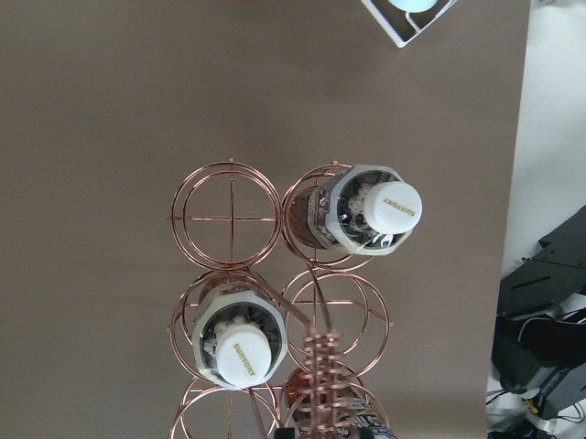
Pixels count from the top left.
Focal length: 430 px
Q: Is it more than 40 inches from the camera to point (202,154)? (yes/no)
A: No
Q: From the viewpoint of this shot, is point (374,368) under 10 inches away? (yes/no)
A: No
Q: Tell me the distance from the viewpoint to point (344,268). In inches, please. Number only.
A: 19.2
